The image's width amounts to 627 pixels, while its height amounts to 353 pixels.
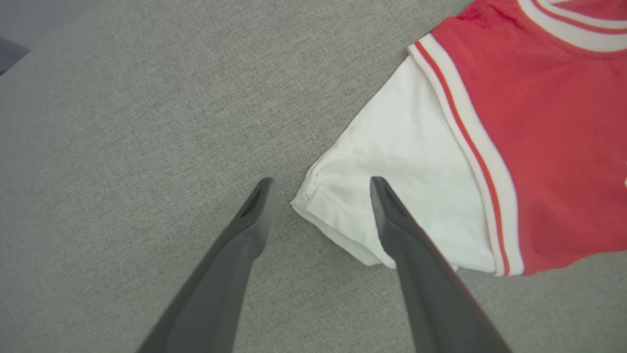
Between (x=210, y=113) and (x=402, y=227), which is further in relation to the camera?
(x=210, y=113)

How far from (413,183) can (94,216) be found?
217 mm

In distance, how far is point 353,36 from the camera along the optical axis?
0.511 ft

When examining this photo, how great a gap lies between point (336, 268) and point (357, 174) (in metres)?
0.06

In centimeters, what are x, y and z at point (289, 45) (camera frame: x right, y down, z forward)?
(-1.6, -8.2, 15.7)

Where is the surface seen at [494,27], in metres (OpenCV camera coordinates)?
(0.114, -0.090, 0.145)

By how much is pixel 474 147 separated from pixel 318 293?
135mm

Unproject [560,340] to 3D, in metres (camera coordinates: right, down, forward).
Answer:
(0.185, 0.128, 0.163)

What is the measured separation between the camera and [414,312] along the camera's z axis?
61 mm

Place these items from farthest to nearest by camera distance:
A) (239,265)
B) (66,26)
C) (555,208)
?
(66,26) > (555,208) > (239,265)

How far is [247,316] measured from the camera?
0.517ft

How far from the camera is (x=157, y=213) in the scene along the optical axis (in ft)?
0.52

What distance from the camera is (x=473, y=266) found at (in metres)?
0.14

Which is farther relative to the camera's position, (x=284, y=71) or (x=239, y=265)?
(x=284, y=71)

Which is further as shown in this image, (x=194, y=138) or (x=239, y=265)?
(x=194, y=138)

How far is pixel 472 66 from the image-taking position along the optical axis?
0.474 ft

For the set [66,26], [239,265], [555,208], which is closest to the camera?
[239,265]

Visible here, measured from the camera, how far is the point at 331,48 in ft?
0.51

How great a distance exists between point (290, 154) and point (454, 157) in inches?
4.03

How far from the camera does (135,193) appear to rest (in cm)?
15.9

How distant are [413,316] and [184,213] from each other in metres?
0.15

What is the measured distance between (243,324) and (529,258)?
187 mm

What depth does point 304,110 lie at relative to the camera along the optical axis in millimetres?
155
